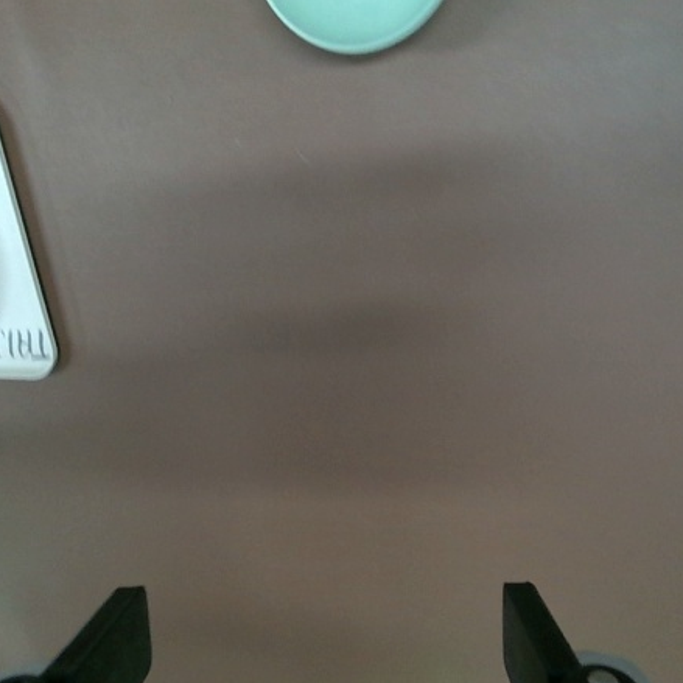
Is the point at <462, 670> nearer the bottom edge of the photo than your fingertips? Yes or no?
Yes
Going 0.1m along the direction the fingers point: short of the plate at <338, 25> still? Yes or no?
Yes
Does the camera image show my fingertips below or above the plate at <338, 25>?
Below
